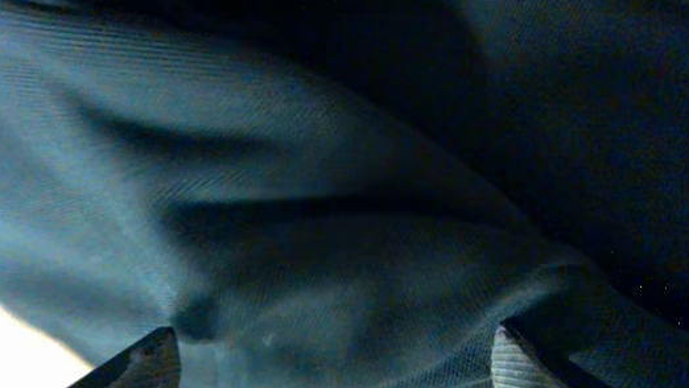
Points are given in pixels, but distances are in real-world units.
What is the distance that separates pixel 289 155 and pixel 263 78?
2.0 centimetres

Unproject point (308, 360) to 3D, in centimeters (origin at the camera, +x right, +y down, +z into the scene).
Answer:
(-1.1, 4.8, 12.3)

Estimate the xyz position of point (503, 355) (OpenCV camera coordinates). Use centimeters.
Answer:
(3.3, 3.4, 8.9)

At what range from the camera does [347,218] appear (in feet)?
0.358

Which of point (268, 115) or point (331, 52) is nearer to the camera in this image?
point (268, 115)

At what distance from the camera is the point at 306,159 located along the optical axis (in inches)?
4.16

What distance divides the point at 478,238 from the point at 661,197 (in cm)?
4.6

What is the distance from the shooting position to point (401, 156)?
10.4cm

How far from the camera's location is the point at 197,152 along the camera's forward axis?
4.31 inches

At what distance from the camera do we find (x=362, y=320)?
0.111 meters

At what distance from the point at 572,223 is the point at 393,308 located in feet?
0.170

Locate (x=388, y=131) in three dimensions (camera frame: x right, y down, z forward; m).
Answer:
(0.010, -0.015, 0.102)

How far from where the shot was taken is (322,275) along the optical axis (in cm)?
11.0

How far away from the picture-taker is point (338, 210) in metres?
0.110

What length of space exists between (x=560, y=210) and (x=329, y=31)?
7.9cm

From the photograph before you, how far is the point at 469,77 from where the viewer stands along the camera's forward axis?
0.374 feet

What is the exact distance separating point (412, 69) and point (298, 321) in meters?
0.076

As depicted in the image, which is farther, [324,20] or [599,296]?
[324,20]

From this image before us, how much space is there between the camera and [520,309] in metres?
0.098

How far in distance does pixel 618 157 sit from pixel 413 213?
2.04 inches

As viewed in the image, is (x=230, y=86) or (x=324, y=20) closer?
(x=230, y=86)
